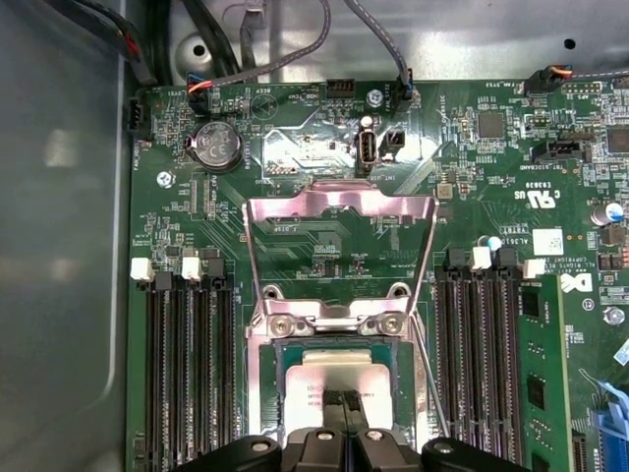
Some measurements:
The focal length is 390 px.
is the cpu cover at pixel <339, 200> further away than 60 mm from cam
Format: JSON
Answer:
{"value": true}
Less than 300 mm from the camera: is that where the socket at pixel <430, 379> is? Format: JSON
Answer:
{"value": true}
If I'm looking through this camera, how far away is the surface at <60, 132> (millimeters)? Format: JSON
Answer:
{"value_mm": 131}
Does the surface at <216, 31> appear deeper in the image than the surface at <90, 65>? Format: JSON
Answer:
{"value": true}
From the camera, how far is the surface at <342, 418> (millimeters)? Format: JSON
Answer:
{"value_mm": 130}
